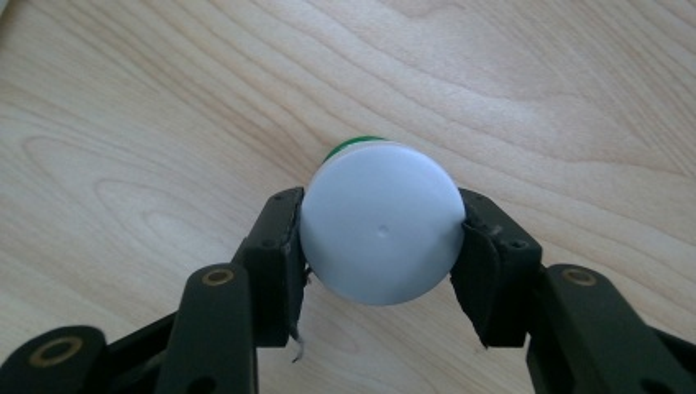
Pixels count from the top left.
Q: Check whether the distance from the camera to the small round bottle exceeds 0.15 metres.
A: No
